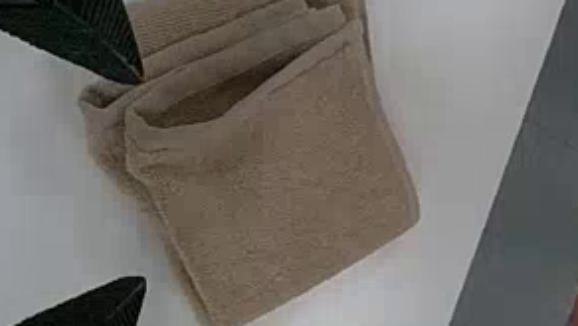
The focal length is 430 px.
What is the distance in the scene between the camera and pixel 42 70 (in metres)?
0.260

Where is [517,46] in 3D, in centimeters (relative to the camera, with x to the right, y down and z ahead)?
(21.1, -10.8, 38.8)

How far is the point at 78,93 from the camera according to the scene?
0.879 ft

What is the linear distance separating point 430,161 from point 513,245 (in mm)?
1437

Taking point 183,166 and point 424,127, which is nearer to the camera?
point 183,166

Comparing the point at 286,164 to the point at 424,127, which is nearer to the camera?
the point at 286,164

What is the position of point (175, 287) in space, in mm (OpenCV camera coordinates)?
(-81, 90, 309)

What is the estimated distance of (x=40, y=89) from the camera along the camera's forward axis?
26.1 cm

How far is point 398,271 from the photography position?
37.4 cm

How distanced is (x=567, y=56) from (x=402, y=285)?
5.172 feet

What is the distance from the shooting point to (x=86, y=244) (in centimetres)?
28.0

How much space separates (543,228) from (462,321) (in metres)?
0.497

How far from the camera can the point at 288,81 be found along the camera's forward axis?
0.262 metres

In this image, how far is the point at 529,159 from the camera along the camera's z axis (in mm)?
1541

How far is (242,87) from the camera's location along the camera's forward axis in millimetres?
263

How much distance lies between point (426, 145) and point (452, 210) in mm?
69

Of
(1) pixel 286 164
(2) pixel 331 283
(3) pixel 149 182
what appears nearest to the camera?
(3) pixel 149 182

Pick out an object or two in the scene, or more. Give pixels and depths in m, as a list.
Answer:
- towel (280, 188): 0.277 m
